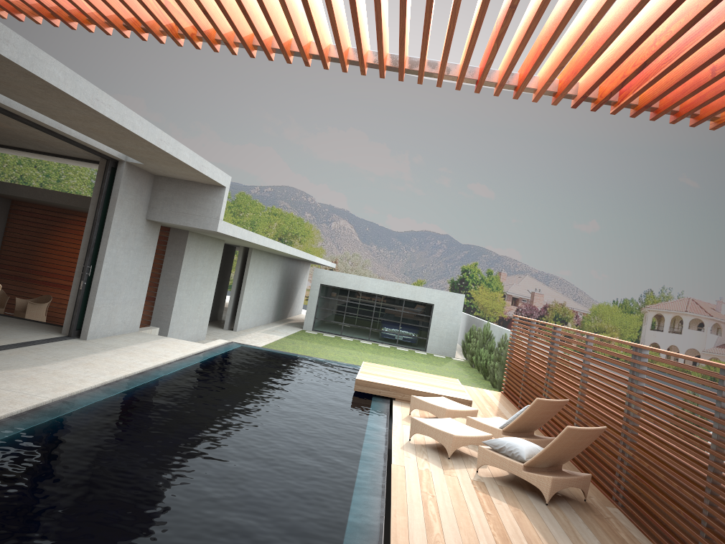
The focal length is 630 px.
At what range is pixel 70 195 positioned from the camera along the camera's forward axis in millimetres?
12926

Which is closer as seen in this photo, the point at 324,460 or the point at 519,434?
the point at 324,460

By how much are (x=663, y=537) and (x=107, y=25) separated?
613 centimetres

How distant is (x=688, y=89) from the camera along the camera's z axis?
10.1 feet

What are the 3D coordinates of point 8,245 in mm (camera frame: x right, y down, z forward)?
(-8977, -671, 16126)

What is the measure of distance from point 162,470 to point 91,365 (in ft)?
14.3

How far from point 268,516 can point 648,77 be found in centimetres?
407

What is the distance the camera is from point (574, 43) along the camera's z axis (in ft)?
8.91

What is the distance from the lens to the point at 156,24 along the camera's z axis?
140 inches

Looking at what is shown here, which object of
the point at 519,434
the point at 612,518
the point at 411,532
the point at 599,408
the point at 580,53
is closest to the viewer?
the point at 580,53

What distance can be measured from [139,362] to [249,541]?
20.7 ft

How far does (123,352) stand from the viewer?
10.9 metres

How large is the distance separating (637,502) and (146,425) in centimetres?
510

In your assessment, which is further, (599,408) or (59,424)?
(599,408)

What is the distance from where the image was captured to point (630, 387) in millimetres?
7166

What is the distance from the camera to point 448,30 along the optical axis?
9.19 feet

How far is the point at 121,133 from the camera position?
8.40m

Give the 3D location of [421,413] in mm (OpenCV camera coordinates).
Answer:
(935, 2226, 10235)

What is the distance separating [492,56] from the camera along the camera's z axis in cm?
301

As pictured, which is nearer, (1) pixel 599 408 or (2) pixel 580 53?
(2) pixel 580 53

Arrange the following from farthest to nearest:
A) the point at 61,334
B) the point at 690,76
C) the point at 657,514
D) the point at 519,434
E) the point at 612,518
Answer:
1. the point at 61,334
2. the point at 519,434
3. the point at 612,518
4. the point at 657,514
5. the point at 690,76

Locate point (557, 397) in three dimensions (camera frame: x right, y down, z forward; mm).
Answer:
(3068, 1972, 10178)

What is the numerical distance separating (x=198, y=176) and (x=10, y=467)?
7456 mm
